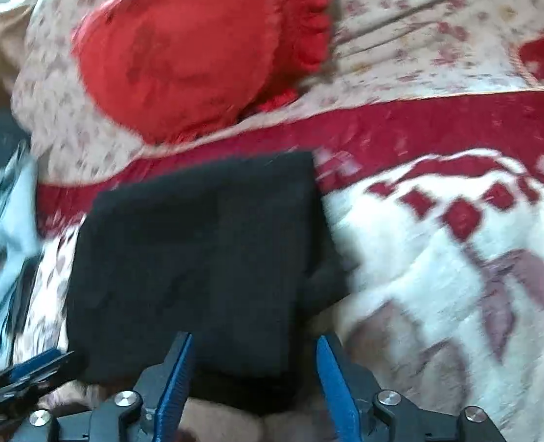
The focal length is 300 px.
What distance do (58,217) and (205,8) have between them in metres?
0.475

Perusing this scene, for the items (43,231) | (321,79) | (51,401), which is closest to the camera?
(51,401)

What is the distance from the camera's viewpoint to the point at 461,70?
0.308 metres

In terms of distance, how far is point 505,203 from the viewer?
0.142 m

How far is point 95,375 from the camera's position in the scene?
15.9cm

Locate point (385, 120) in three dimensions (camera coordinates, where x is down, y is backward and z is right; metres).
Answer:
(-0.089, -0.237, 0.097)

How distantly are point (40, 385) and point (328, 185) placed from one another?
0.789 feet

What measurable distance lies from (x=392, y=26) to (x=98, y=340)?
47.7cm

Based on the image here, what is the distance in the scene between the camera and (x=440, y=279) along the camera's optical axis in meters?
0.142

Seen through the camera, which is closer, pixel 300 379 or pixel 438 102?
pixel 300 379

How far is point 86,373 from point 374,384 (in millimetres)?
192

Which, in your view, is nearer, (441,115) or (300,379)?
(300,379)

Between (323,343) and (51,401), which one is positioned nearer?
(323,343)

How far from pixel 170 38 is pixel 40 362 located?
1.311ft

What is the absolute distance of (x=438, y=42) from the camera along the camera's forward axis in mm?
318

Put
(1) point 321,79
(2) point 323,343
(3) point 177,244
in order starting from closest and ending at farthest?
(2) point 323,343 < (3) point 177,244 < (1) point 321,79

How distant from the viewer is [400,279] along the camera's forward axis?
150mm

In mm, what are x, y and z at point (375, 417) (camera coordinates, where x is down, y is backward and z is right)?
(53, -67, 30)

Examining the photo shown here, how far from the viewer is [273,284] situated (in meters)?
0.137

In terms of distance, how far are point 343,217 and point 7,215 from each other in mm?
666

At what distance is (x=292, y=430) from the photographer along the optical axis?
0.128m

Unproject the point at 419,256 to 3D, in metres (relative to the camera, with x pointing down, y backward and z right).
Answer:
(0.017, -0.154, 0.083)

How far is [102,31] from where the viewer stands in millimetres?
336
